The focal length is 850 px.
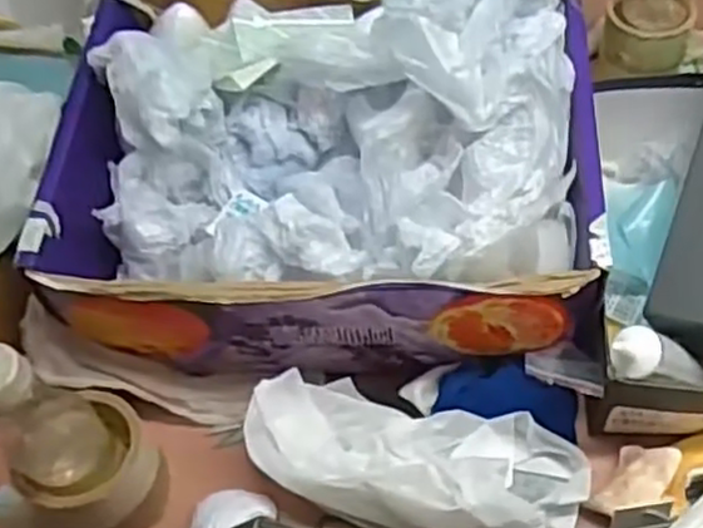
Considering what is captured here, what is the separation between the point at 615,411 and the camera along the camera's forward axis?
61.3cm

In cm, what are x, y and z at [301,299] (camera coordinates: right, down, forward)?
(-3.3, 2.6, 60.6)

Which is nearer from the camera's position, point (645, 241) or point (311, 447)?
point (311, 447)

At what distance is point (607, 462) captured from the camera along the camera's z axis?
24.82 inches

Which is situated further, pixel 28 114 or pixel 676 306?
pixel 28 114

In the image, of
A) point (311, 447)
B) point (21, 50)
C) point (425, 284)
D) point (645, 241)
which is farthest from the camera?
point (21, 50)

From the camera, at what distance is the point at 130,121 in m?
0.67

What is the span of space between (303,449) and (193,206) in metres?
0.21

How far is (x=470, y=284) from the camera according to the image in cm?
58.8

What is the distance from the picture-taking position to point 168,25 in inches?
30.97

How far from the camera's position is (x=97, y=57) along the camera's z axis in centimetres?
71.0

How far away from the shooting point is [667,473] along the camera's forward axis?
0.59 meters

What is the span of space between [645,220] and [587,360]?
6.03 inches

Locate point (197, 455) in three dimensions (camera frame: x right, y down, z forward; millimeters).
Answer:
(-120, 153, 687)

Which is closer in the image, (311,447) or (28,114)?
(311,447)

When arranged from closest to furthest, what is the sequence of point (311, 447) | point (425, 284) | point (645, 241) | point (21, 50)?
1. point (425, 284)
2. point (311, 447)
3. point (645, 241)
4. point (21, 50)

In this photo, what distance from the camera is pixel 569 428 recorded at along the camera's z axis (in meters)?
0.64

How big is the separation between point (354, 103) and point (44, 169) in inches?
9.46

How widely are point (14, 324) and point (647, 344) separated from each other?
1.535ft

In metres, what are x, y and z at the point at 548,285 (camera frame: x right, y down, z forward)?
(0.136, 0.015, 0.577)

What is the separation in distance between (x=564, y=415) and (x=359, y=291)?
191 millimetres

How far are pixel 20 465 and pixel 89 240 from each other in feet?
0.56

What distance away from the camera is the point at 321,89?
707 millimetres
